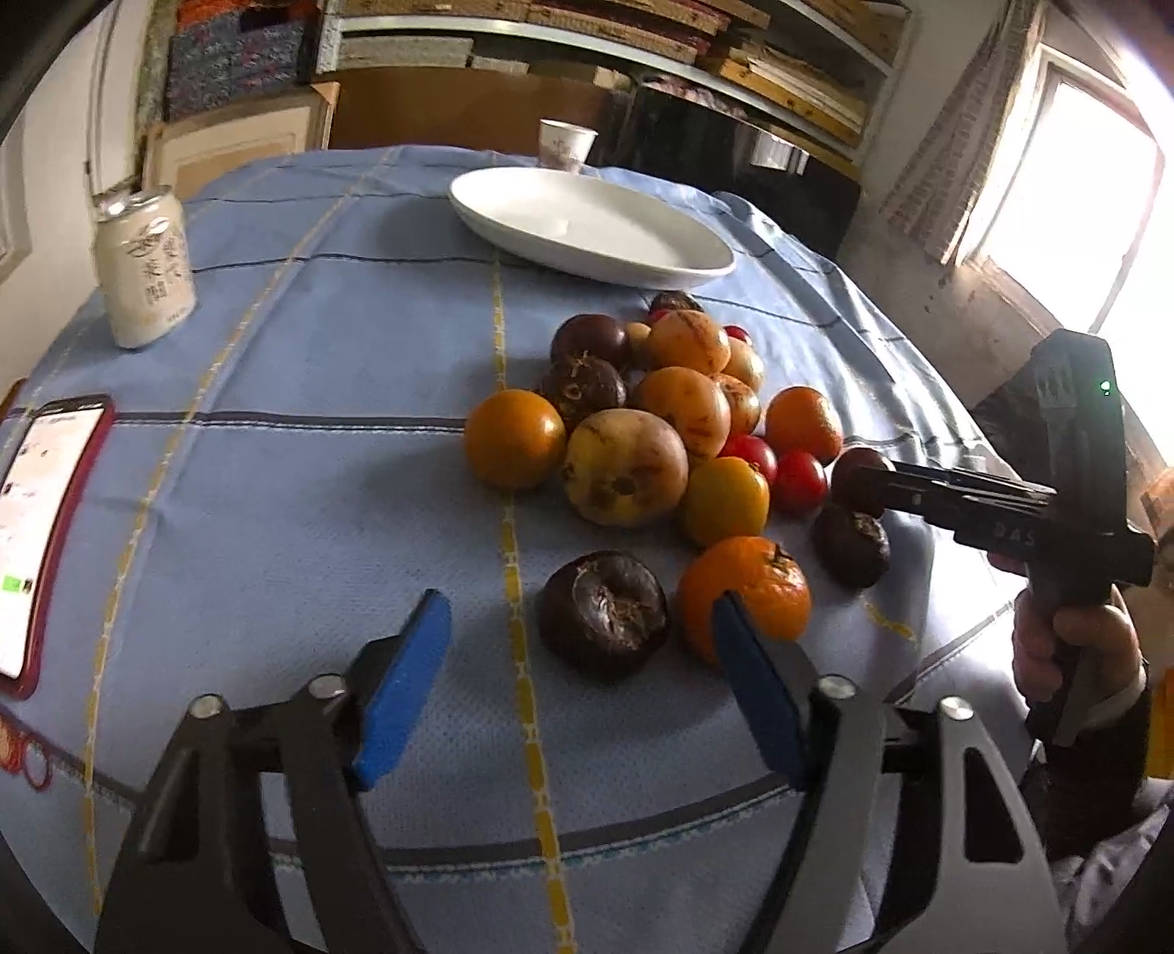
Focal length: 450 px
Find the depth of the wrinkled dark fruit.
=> about 5.0 inches
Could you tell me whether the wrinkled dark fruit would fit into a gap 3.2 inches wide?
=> yes
